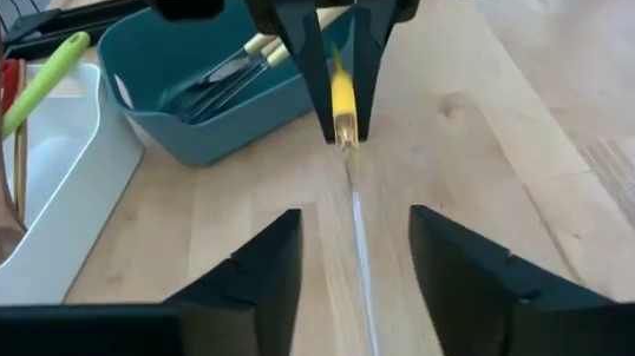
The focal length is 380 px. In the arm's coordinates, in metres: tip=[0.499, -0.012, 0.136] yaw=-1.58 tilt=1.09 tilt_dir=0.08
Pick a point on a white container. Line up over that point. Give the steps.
White container: at (37, 279)
Where the gripper would land: (377, 350)
Gap right in the picture ≈ -0.206 m
Gap up in the picture ≈ 0.040 m
Picture right, in the arm's axes = (cos(yaw), sin(yaw)) = (cos(-1.58), sin(-1.58)) = (-0.009, -1.000)
Picture up, in the arm's axes = (-sin(yaw), cos(yaw)) = (1.000, -0.009)
Move = gap right * picture right + gap up * picture up = -0.206 * (-0.009, -1.000) + 0.040 * (1.000, -0.009) = (0.042, 0.206) m
New position = tip + move = (0.499, -0.012) + (0.042, 0.206) = (0.541, 0.194) m
Length of the move = sqrt(0.042^2 + 0.206^2) = 0.210 m
Lined up before moving (within 0.02 m)? 0.210 >= 0.02, so no
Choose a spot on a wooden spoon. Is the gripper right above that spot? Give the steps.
Wooden spoon: at (0, 232)
Where the gripper would land: (377, 350)
Gap right in the picture ≈ -0.242 m
Gap up in the picture ≈ 0.071 m
Picture right, in the arm's axes = (cos(yaw), sin(yaw)) = (cos(-1.58), sin(-1.58)) = (-0.009, -1.000)
Picture up, in the arm's axes = (-sin(yaw), cos(yaw)) = (1.000, -0.009)
Move = gap right * picture right + gap up * picture up = -0.242 * (-0.009, -1.000) + 0.071 * (1.000, -0.009) = (0.073, 0.241) m
New position = tip + move = (0.499, -0.012) + (0.073, 0.241) = (0.572, 0.229) m
Length of the move = sqrt(0.073^2 + 0.241^2) = 0.252 m
Lined up (within 0.02 m)? 0.252 >= 0.02, so no
